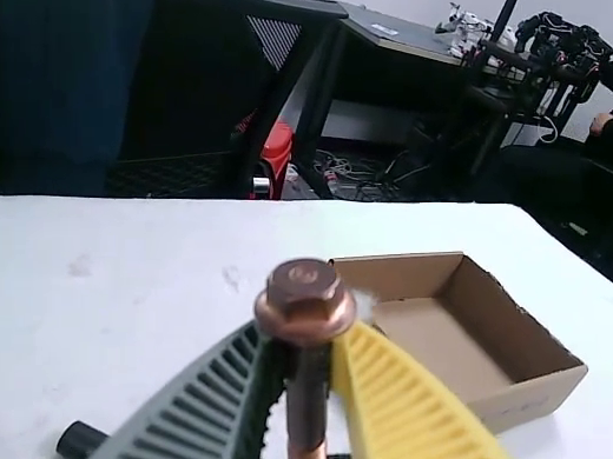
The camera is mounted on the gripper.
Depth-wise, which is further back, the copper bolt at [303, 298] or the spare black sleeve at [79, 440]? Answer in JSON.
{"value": "spare black sleeve"}
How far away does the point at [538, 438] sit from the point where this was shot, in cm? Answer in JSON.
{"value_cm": 36.7}
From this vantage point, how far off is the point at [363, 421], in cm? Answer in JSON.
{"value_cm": 9.3}
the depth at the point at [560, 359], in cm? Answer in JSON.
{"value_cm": 38.7}
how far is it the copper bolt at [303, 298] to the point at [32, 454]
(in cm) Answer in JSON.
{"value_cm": 22.0}
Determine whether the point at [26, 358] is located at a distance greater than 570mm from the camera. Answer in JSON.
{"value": false}
